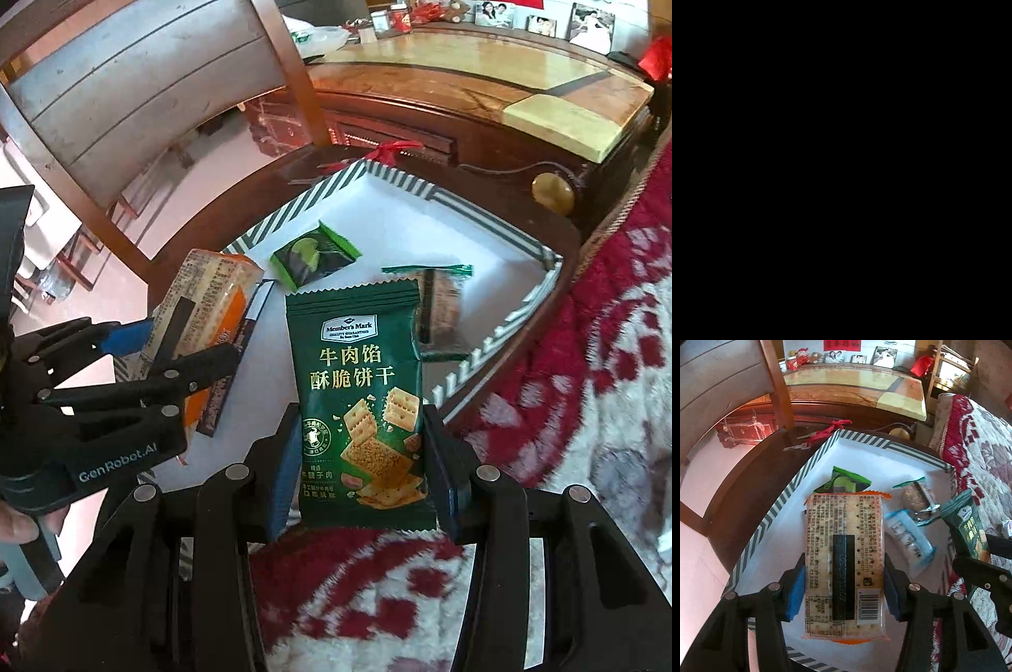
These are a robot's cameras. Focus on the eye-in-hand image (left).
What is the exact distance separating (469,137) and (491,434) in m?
0.525

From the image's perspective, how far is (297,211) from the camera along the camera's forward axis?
29.6cm

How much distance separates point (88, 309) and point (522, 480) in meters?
1.807

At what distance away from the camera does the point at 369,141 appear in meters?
0.700

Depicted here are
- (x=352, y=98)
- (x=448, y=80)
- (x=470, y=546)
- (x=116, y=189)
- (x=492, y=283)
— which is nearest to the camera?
(x=470, y=546)

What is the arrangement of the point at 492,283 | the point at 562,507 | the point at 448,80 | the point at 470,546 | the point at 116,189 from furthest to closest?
the point at 448,80 > the point at 116,189 > the point at 492,283 > the point at 470,546 > the point at 562,507

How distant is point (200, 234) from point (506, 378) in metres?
0.391

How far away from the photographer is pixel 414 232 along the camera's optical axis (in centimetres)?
26.5

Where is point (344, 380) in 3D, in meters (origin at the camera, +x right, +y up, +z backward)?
(0.003, -0.016, -0.114)

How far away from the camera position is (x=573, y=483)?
0.463 feet

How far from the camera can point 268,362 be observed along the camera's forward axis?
24.1 cm

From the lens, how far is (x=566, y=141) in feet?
0.938

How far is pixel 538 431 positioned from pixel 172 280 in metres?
0.404

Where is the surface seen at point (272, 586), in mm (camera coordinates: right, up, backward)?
(-50, -177, -172)

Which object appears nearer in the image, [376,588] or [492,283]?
[376,588]

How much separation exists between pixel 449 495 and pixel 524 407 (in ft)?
0.502

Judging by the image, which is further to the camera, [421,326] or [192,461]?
[192,461]

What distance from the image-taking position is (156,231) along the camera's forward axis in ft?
4.449

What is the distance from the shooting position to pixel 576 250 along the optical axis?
0.700 ft

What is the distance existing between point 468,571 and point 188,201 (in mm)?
1728

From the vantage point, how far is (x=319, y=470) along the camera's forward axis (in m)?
0.108

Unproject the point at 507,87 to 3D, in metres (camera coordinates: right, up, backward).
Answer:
(0.291, 0.443, -0.373)

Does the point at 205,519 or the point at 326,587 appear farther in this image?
the point at 326,587
